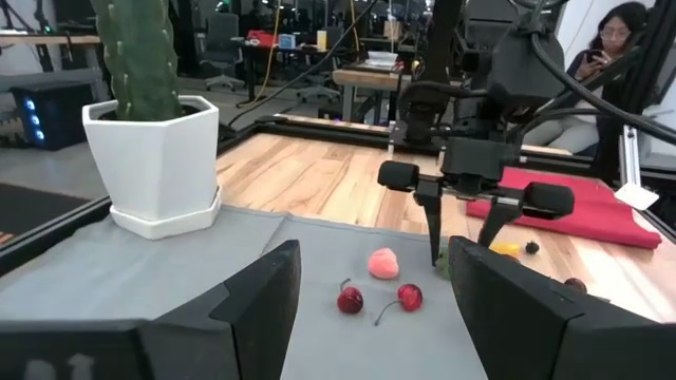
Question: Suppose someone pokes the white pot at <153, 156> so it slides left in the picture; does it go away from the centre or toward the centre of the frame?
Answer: away from the centre

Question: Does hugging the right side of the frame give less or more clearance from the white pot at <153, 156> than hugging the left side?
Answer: more

